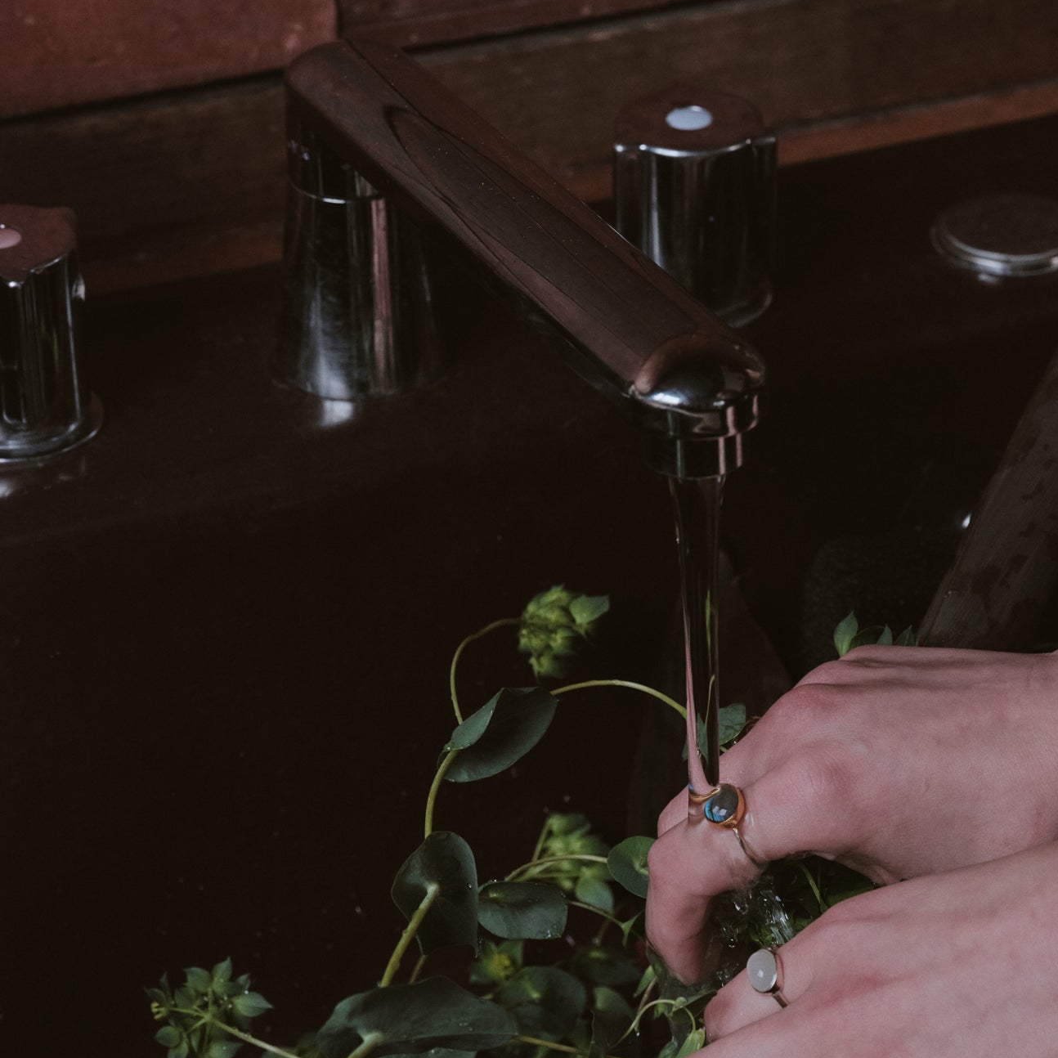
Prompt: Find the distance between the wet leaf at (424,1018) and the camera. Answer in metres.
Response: Roughly 0.688 m from the viewpoint.

